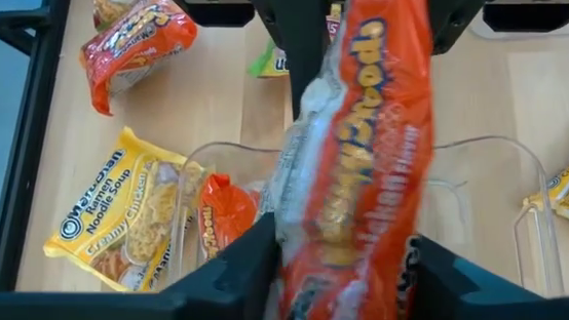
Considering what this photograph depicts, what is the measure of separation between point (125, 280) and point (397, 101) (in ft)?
1.063

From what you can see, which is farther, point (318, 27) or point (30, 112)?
point (30, 112)

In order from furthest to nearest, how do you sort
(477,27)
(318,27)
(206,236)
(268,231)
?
(477,27) > (206,236) > (318,27) > (268,231)

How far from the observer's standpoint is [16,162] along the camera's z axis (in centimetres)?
37.9

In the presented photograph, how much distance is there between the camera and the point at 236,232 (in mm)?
247

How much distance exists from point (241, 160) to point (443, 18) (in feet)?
0.842

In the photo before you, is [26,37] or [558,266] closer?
[558,266]

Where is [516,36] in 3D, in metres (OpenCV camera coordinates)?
(0.243, -0.130, 0.341)

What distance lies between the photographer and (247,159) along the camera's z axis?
14.17 inches

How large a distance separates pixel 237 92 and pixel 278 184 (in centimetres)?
30.5

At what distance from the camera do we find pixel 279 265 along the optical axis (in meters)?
0.082

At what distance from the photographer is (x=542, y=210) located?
0.994 ft

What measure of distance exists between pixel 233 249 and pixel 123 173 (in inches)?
11.93

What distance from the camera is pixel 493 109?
330 millimetres

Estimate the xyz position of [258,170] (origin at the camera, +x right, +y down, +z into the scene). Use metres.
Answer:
(-0.028, 0.012, 0.355)

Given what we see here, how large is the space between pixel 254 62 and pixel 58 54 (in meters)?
0.255

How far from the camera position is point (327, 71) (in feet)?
0.280

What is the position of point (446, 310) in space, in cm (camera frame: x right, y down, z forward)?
(3.0, 2.8, 6.0)

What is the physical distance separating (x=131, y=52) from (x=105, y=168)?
0.120 m

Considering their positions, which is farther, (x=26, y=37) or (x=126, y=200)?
(x=26, y=37)

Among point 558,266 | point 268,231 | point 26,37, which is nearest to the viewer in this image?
point 268,231

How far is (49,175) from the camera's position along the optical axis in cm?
38.7

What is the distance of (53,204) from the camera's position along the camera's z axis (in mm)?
379
